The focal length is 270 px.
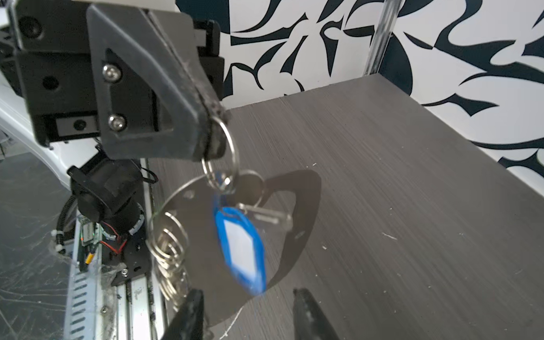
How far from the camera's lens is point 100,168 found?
13.40 inches

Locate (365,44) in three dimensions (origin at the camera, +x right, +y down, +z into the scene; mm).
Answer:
(286, -368, 827)

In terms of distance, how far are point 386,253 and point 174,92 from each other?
46.0cm

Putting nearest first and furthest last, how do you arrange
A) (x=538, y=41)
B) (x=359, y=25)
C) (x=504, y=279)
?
1. (x=504, y=279)
2. (x=538, y=41)
3. (x=359, y=25)

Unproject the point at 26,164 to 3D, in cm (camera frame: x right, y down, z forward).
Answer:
(-51.7, -1.2, 51.4)

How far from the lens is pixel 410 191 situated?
1.797 ft

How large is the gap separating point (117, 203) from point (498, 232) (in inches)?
24.68

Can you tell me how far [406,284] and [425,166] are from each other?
26.7 centimetres

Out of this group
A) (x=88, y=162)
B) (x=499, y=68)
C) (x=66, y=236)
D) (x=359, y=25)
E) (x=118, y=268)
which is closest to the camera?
(x=88, y=162)

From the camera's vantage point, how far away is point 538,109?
0.558 meters

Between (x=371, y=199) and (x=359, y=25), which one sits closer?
(x=371, y=199)

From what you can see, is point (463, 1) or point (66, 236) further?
point (463, 1)

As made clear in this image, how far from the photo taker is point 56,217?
1.461 feet

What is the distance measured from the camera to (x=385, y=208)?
517 millimetres

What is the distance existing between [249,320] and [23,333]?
0.302m

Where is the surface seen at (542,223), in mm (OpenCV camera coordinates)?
(480, 87, 525)

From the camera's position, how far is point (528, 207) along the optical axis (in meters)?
0.546

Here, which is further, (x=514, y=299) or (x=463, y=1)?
(x=463, y=1)

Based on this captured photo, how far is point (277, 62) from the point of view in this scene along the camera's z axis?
0.739 metres

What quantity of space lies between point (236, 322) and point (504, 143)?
2.173ft

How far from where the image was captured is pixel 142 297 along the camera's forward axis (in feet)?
1.259

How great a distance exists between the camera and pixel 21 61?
98mm

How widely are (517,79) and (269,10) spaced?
0.545 metres
